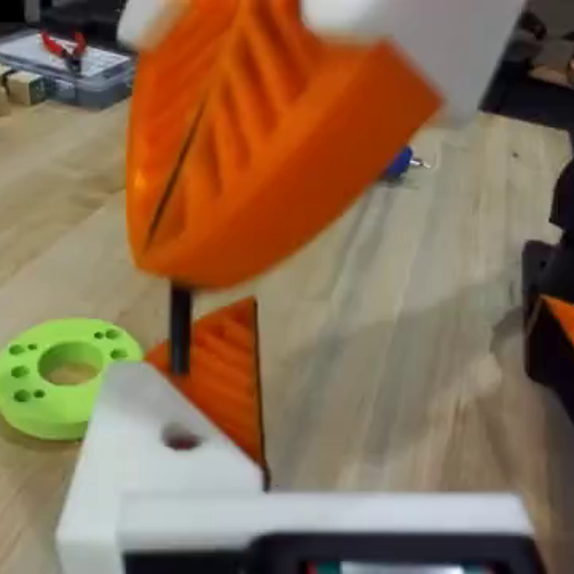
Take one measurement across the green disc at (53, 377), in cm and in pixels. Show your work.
Real span ~ 8.5 cm
Edges: (15, 428), (97, 320)
Span in the image = sqrt((97 - 15)**2 + (428 - 320)**2) = 136 px
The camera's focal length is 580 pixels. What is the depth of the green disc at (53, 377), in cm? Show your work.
Depth = focal length * real span / span in the image = 580 * 8.5 / 136 = 36.2 cm
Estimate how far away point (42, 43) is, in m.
0.754
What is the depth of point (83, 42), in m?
0.768
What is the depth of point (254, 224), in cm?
9.3
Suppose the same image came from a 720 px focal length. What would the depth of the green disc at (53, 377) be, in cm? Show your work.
Depth = focal length * real span / span in the image = 720 * 8.5 / 136 = 45.0 cm
